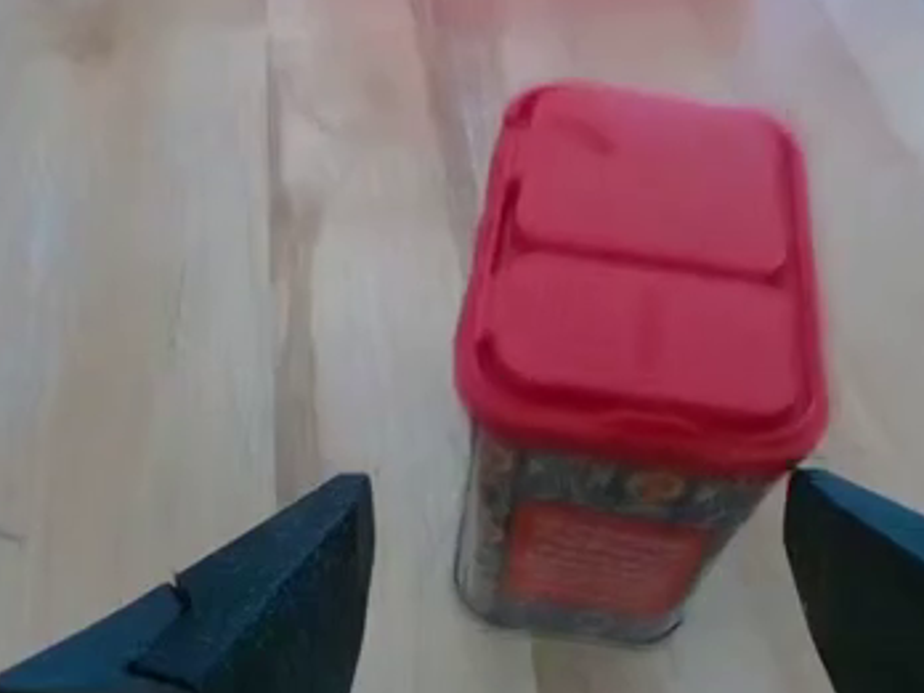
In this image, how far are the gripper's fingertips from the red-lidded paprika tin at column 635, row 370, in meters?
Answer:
That's about 0.020 m.
